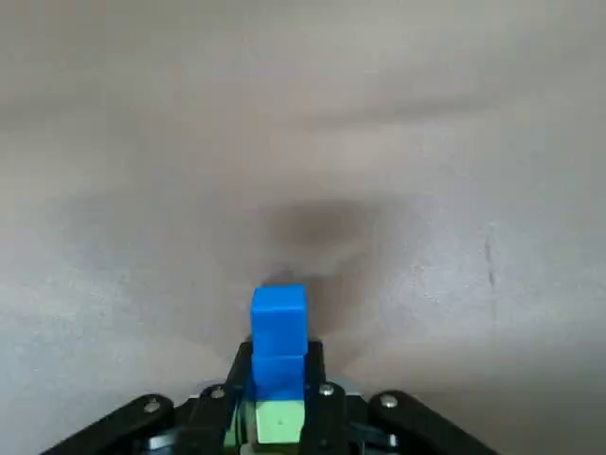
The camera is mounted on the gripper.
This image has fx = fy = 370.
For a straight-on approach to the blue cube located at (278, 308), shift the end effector 0.0 centimeters to the left and 3.0 centimeters up.
